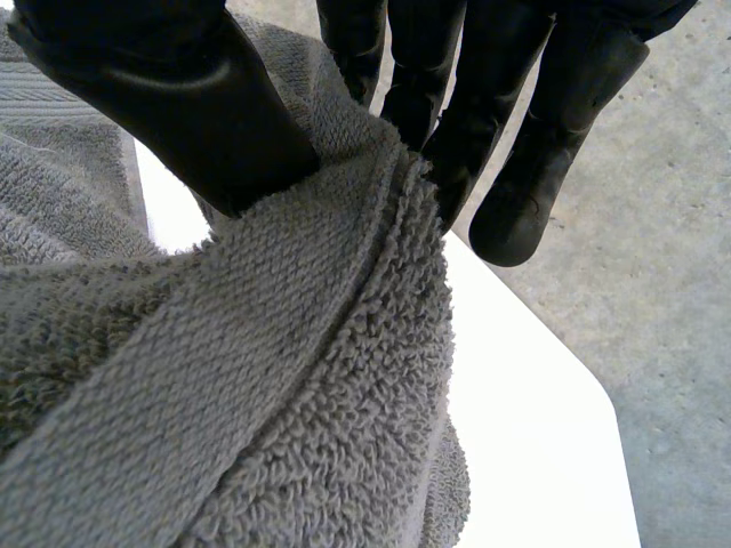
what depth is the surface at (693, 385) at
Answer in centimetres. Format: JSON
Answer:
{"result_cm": 58.9}
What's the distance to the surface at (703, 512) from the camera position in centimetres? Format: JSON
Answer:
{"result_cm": 63.0}
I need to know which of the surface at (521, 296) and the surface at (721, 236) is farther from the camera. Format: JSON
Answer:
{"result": "surface at (521, 296)"}
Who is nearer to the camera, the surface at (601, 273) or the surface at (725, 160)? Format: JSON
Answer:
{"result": "surface at (725, 160)"}
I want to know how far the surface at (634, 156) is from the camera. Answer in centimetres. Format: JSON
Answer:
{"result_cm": 54.5}
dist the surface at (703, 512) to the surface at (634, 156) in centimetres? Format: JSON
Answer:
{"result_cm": 51.0}
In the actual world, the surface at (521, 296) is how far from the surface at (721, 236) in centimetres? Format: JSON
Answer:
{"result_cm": 24.3}
